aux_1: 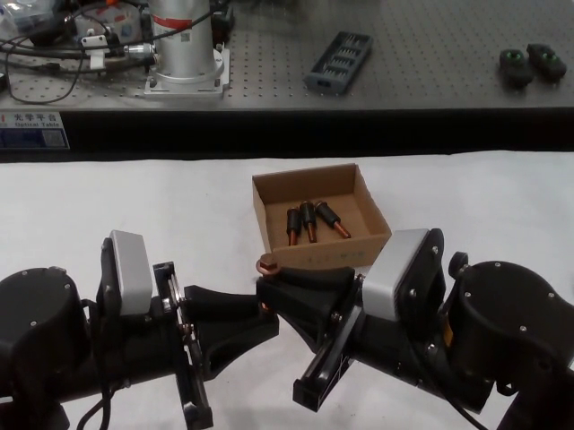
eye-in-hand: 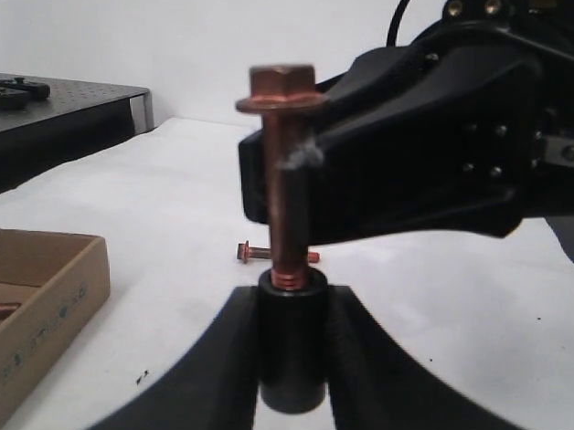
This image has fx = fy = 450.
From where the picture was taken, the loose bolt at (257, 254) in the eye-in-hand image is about 0.41 m away.
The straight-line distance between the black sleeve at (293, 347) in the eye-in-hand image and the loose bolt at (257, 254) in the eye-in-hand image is 0.30 m.
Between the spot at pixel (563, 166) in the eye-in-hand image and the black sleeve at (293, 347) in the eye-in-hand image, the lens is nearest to the black sleeve at (293, 347) in the eye-in-hand image.
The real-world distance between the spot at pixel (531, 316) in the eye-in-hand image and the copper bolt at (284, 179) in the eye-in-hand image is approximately 0.33 m.
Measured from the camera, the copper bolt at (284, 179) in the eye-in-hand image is 0.10 m away.
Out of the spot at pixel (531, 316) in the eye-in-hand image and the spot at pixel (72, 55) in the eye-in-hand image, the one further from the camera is the spot at pixel (72, 55) in the eye-in-hand image.
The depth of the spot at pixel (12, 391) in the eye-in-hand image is 0.25 m.
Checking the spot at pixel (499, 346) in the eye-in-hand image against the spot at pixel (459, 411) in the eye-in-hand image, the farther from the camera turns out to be the spot at pixel (499, 346) in the eye-in-hand image.
